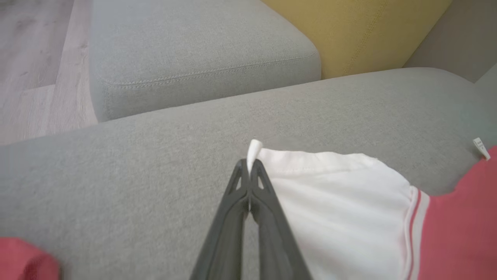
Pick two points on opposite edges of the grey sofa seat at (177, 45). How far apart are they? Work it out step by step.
True size ≈ 50.3 cm
Edge pixels: (90, 62), (291, 24)
Size in pixels = sqrt((291 - 90)^2 + (62 - 24)^2) = 205 px
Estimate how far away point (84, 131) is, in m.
0.226
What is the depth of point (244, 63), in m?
0.409
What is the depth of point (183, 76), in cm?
36.5
